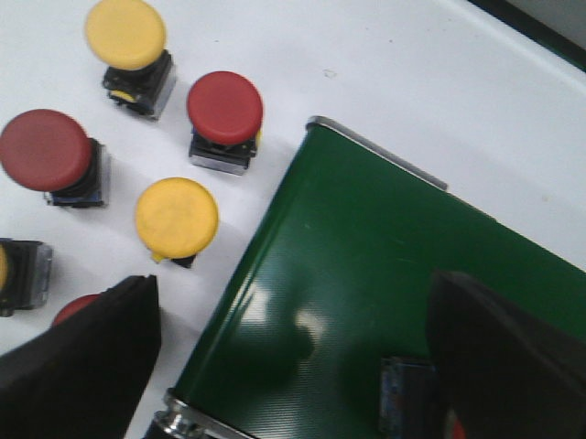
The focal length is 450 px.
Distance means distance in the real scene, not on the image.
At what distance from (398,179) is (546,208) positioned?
0.160m

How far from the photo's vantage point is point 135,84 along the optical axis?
25.1 centimetres

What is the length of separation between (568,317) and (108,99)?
296 mm

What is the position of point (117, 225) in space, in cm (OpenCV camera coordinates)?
(-10.7, 1.6, 27.3)

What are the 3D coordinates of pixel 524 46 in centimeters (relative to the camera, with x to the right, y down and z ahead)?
(18.2, -12.1, 35.8)

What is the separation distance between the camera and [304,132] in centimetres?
30.6

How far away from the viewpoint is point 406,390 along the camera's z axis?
18.7cm

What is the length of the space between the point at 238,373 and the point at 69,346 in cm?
14.2

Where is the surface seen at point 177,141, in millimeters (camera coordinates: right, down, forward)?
(-75, -37, 290)

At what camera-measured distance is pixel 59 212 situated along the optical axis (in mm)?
269

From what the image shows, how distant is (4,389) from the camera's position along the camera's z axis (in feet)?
0.199

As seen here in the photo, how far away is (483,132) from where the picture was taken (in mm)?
334

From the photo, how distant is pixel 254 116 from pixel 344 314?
107mm

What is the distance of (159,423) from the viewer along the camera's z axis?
19.6cm

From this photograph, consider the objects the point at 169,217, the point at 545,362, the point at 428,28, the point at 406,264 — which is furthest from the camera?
the point at 428,28

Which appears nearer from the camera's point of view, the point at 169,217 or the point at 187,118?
the point at 169,217

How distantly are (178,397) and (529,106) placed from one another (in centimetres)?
31.7

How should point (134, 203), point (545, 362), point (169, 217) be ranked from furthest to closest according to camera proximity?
point (134, 203), point (169, 217), point (545, 362)

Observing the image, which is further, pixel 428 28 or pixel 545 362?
pixel 428 28

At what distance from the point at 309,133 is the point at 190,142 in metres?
0.073

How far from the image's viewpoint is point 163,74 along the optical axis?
10.41 inches

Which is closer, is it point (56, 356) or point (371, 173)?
point (56, 356)

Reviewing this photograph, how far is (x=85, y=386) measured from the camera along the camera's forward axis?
0.247 ft
